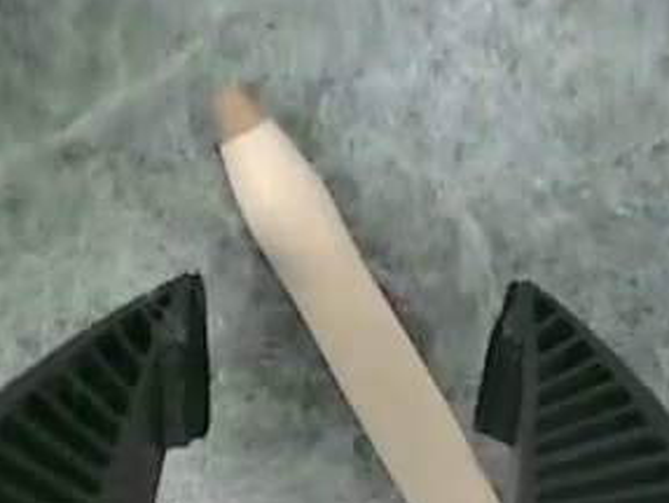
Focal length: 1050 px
The camera is separated from the spot at pixel [90, 134] by 14.3 cm.
The range from the camera to the spot at pixel [181, 59] is 14.4 cm.
Between the spot at pixel [90, 256] and the spot at pixel [543, 490], the more distant from the lens is the spot at pixel [90, 256].
Going straight from the spot at pixel [90, 256] to the spot at pixel [562, 26] covers 7.5 cm.
